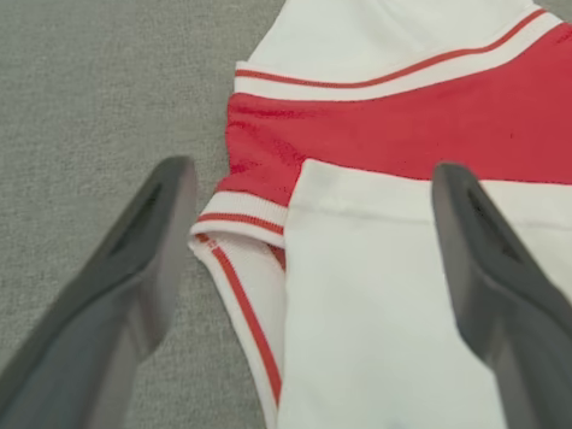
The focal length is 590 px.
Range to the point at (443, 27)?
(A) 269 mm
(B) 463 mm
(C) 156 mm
A
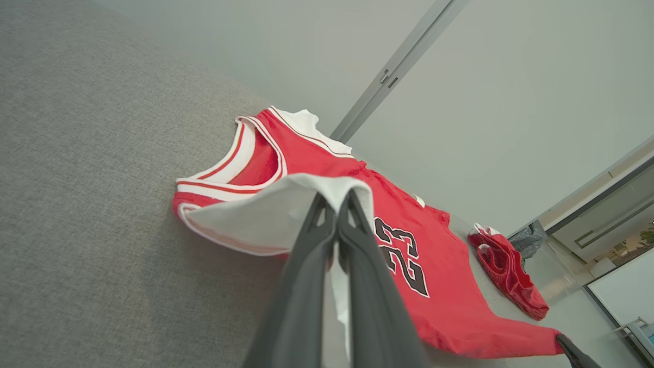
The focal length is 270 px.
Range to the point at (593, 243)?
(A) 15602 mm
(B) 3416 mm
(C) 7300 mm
B
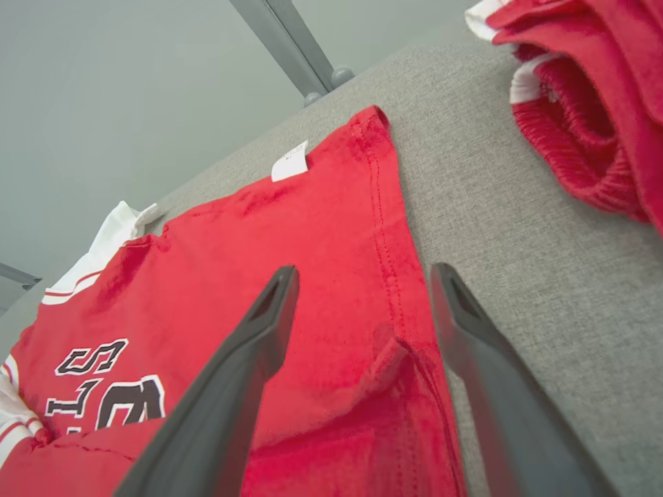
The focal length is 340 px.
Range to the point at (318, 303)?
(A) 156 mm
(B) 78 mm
A
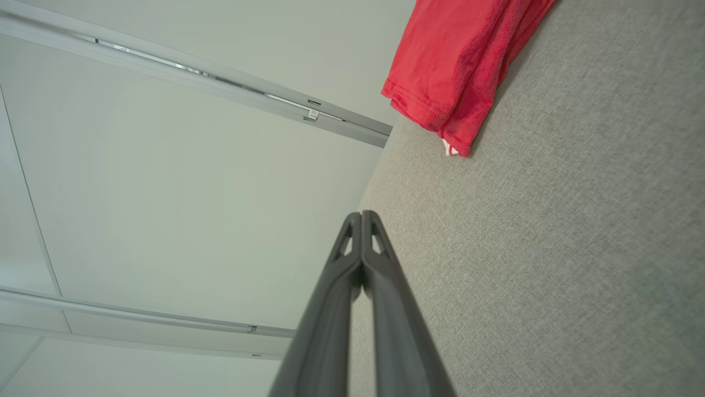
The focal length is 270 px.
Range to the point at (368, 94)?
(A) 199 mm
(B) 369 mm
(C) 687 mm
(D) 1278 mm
C
